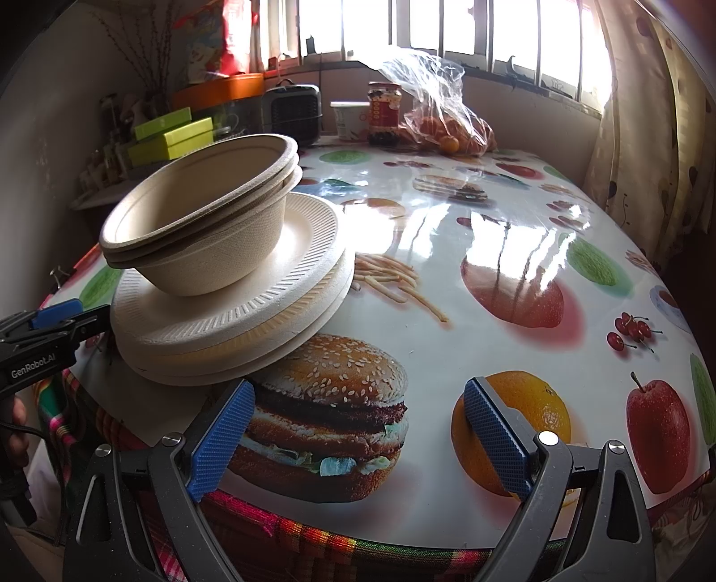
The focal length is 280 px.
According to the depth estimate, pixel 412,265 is 18.5 cm from the camera.
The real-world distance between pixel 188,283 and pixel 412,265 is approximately 14.0 cm.
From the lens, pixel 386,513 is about 7.9 cm away.
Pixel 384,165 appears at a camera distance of 36.3 cm.
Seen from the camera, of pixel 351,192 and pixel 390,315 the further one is pixel 351,192.
